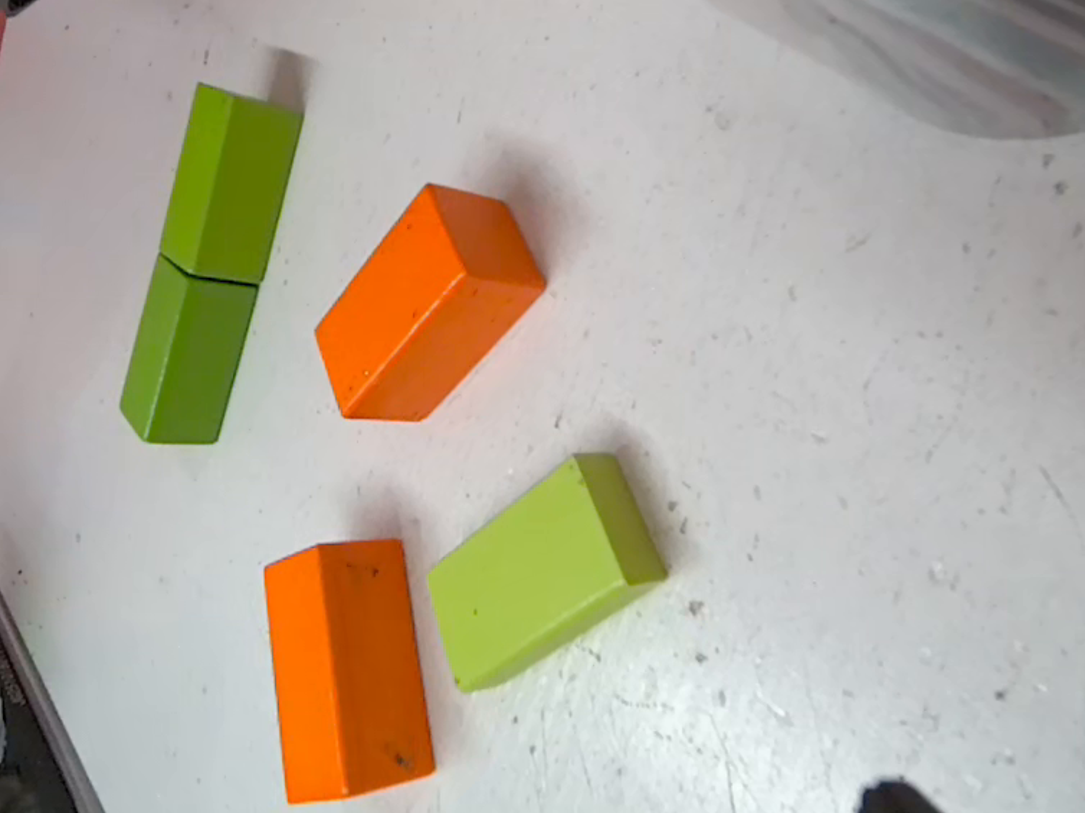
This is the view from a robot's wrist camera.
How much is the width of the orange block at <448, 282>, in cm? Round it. approximately 4 cm
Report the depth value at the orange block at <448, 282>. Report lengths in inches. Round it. approximately 9 in
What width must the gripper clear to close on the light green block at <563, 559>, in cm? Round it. approximately 3 cm
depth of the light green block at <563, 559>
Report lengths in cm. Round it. approximately 22 cm
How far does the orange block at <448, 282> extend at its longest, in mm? approximately 67 mm
